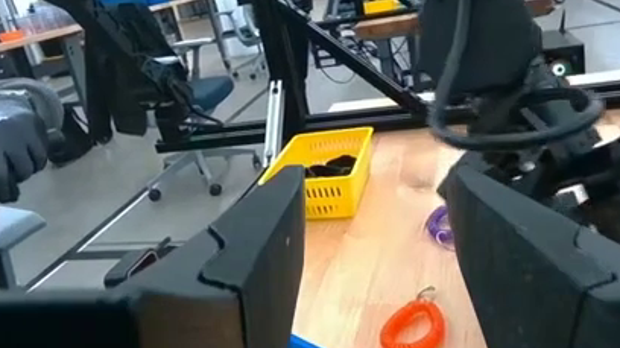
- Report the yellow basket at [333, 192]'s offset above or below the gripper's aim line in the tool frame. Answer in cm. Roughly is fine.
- 23 centimeters down
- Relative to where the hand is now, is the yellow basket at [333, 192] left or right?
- Left
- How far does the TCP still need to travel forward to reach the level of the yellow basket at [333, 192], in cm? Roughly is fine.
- 39 centimeters
